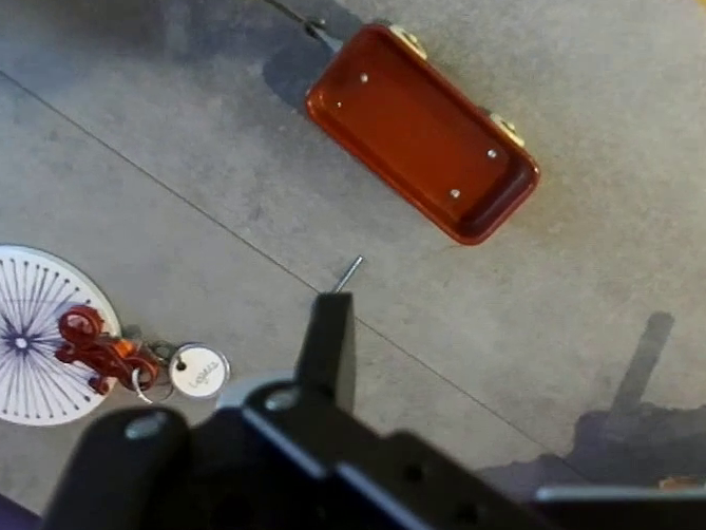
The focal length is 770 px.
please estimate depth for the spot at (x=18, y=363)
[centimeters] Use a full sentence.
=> Measured from the camera, the spot at (x=18, y=363) is 43.6 cm away.
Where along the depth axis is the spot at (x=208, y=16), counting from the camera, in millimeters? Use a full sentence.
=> Seen from the camera, the spot at (x=208, y=16) lies at a depth of 357 mm.
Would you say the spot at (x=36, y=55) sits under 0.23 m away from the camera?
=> no
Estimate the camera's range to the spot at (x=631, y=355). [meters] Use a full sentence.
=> Seen from the camera, the spot at (x=631, y=355) lies at a depth of 0.393 m.
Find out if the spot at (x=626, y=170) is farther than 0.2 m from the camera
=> yes
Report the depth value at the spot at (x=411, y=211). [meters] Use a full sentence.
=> From the lens, the spot at (x=411, y=211) is about 0.379 m away.
